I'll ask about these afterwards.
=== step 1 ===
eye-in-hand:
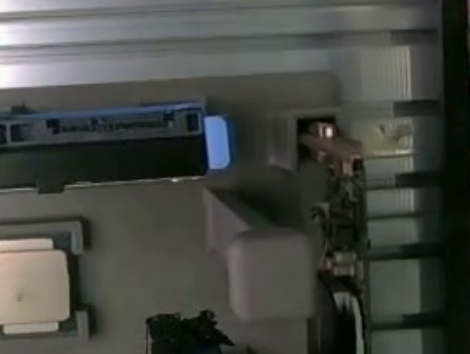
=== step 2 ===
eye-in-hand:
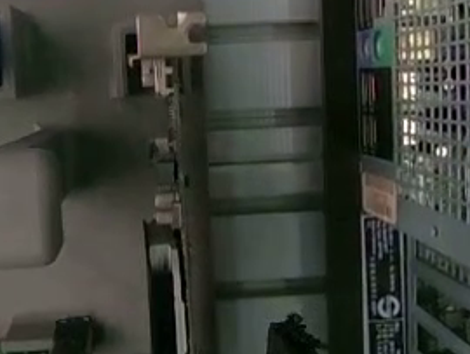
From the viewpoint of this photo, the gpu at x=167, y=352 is 24 cm away.
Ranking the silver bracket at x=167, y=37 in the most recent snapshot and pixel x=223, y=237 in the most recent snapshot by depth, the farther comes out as pixel x=223, y=237 in the most recent snapshot.
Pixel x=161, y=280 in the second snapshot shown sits 24 cm from the camera.
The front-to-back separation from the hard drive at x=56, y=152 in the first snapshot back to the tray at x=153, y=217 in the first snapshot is 16 cm.
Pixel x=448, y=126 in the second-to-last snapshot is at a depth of 38 cm.
